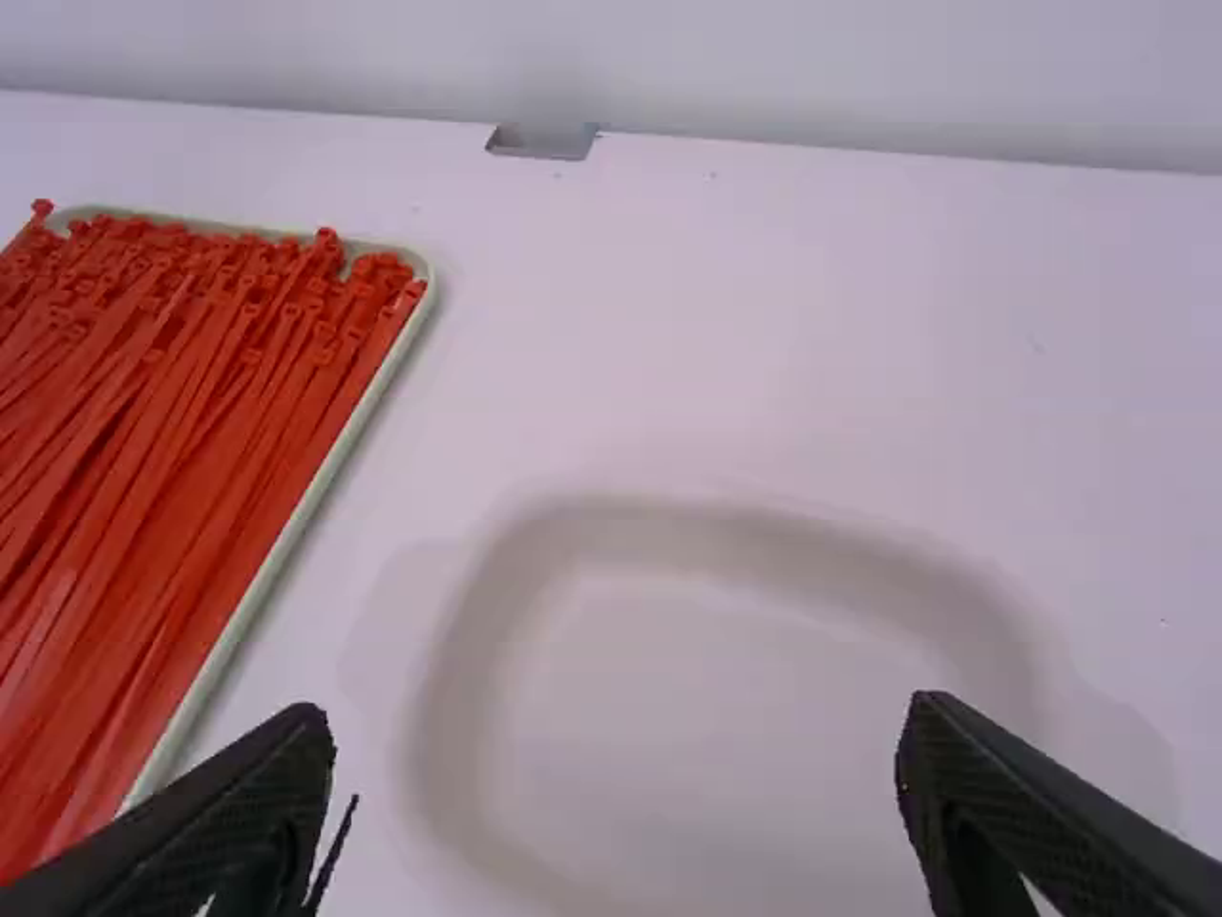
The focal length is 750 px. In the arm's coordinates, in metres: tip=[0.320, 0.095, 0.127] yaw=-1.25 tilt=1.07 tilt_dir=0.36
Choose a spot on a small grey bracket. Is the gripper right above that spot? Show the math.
Small grey bracket: at (545, 140)
Where the gripper would land: (669, 885)
Error right in the picture ≈ -0.057 m
Error up in the picture ≈ 0.407 m
Picture right, in the arm's axes = (cos(yaw), sin(yaw)) = (cos(-1.25), sin(-1.25)) = (0.315, -0.949)
Picture up, in the arm's axes = (-sin(yaw), cos(yaw)) = (0.949, 0.315)
Move = error right * picture right + error up * picture up = -0.057 * (0.315, -0.949) + 0.407 * (0.949, 0.315) = (0.368, 0.182) m
Goal = tip + move = (0.320, 0.095) + (0.368, 0.182) = (0.688, 0.277) m
Length of the move = sqrt(0.368^2 + 0.182^2) = 0.411 m
Lined up (within 0.02 m)? 0.411 >= 0.02, so no
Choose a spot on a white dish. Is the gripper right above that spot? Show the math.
White dish: at (745, 669)
Where the gripper would land: (669, 885)
Error right in the picture ≈ 0.030 m
Error up in the picture ≈ 0.066 m
Picture right, in the arm's axes = (cos(yaw), sin(yaw)) = (cos(-1.25), sin(-1.25)) = (0.315, -0.949)
Picture up, in the arm's axes = (-sin(yaw), cos(yaw)) = (0.949, 0.315)
Move = error right * picture right + error up * picture up = 0.030 * (0.315, -0.949) + 0.066 * (0.949, 0.315) = (0.072, -0.008) m
Goal = tip + move = (0.320, 0.095) + (0.072, -0.008) = (0.392, 0.087) m
Length of the move = sqrt(0.072^2 + (-0.008)^2) = 0.072 m
Lined up (within 0.02 m)? 0.072 >= 0.02, so no
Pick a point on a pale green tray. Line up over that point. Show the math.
Pale green tray: at (308, 505)
Where the gripper would land: (669, 885)
Error right in the picture ≈ -0.140 m
Error up in the picture ≈ 0.138 m
Picture right, in the arm's axes = (cos(yaw), sin(yaw)) = (cos(-1.25), sin(-1.25)) = (0.315, -0.949)
Picture up, in the arm's axes = (-sin(yaw), cos(yaw)) = (0.949, 0.315)
Move = error right * picture right + error up * picture up = -0.140 * (0.315, -0.949) + 0.138 * (0.949, 0.315) = (0.087, 0.176) m
Goal = tip + move = (0.320, 0.095) + (0.087, 0.176) = (0.407, 0.271) m
Length of the move = sqrt(0.087^2 + 0.176^2) = 0.196 m
Already lined up (within 0.02 m)? 0.196 >= 0.02, so no
